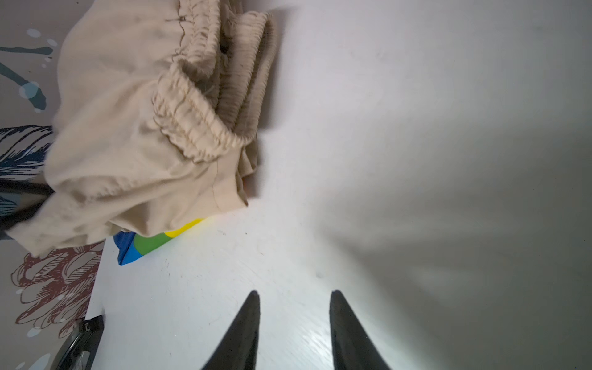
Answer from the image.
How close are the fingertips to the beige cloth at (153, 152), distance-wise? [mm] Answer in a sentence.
The separation between the fingertips and the beige cloth measures 129 millimeters.
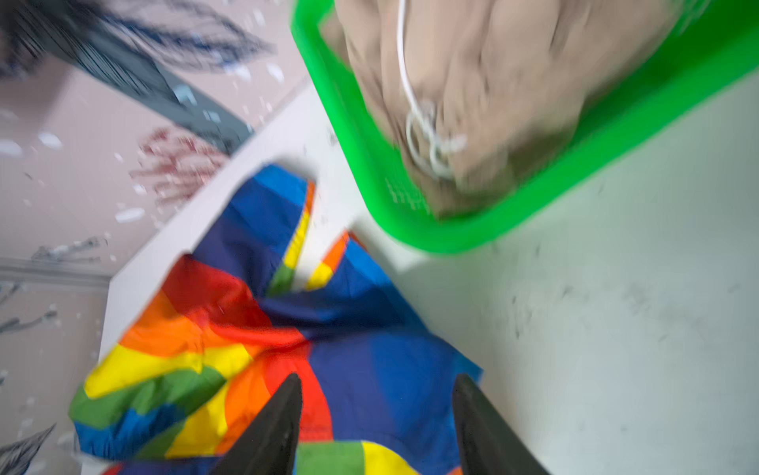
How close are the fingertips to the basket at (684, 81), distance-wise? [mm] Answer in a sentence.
The separation between the fingertips and the basket measures 178 millimeters.
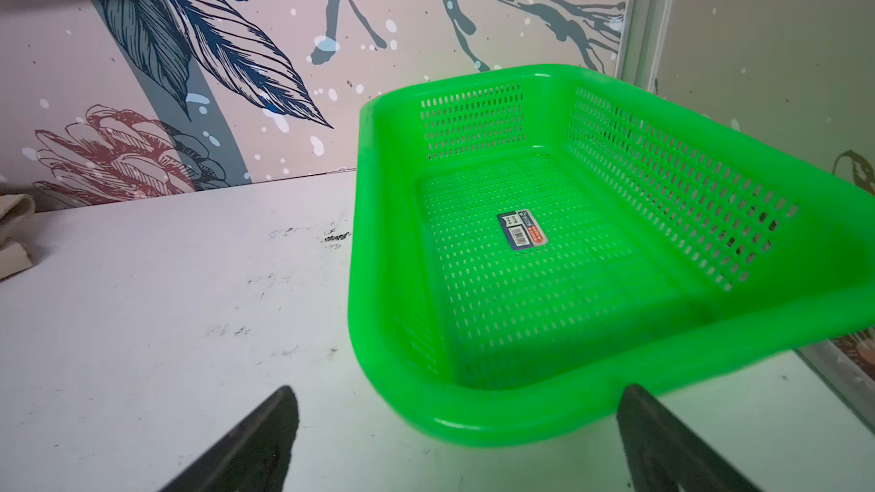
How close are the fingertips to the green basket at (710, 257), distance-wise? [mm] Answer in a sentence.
The separation between the fingertips and the green basket measures 226 millimeters.
